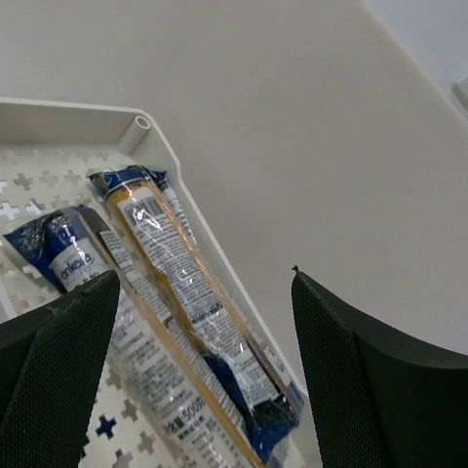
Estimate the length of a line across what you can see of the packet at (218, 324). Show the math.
Actual span ≈ 26.0 cm
Edges: (123, 170), (286, 434)
Apparent span = √((286 - 123)² + (434 - 170)²) = 310 px
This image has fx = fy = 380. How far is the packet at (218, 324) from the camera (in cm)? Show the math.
Distance from the camera = focal length · actual span / apparent span = 380 · 26.0 / 310 = 31.9 cm
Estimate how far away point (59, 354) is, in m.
0.096
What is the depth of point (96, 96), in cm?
49.4
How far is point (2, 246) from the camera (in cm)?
26.5
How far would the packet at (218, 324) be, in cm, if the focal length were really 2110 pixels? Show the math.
Distance from the camera = focal length · actual span / apparent span = 2110 · 26.0 / 310 = 177.0 cm
